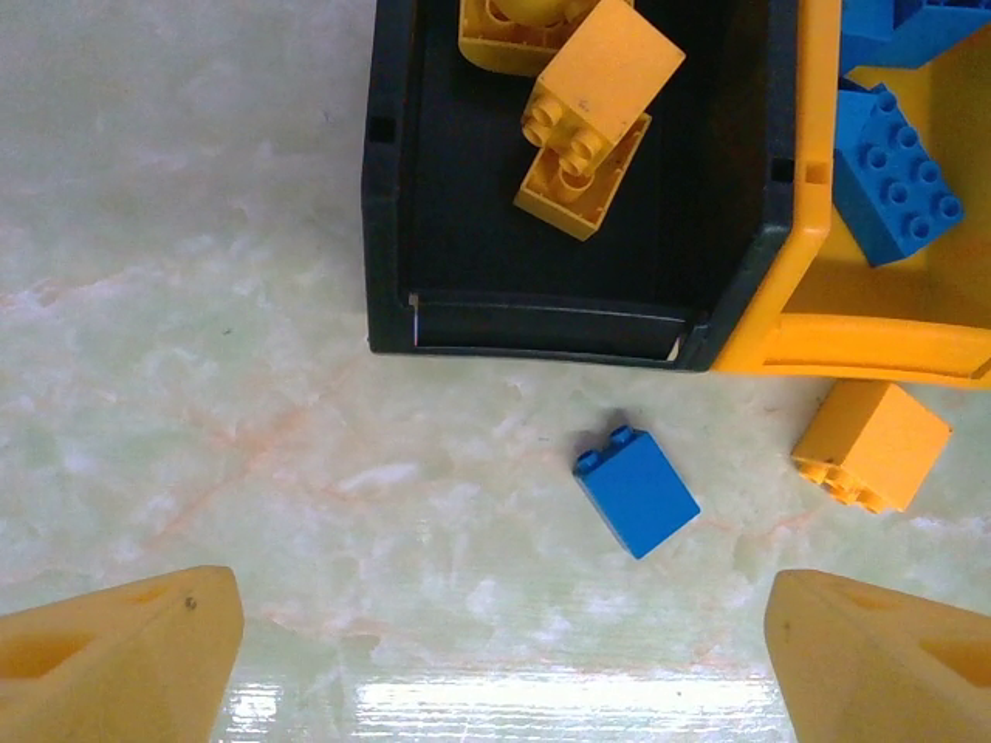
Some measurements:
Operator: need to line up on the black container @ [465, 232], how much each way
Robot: 0.6 inches to the left / 0.2 inches up
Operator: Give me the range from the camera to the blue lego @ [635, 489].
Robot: ~9.0 inches
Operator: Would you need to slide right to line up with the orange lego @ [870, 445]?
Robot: yes
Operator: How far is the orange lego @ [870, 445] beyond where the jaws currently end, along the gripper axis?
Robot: ~4.6 inches
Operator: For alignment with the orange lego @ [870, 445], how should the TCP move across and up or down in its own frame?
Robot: 5.4 inches to the right / 2.4 inches down
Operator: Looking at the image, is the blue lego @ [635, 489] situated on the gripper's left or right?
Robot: right
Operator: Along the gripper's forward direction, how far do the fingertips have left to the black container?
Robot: ~6.4 inches
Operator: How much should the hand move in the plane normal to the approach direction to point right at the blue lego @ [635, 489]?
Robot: 2.0 inches to the right / 3.1 inches down
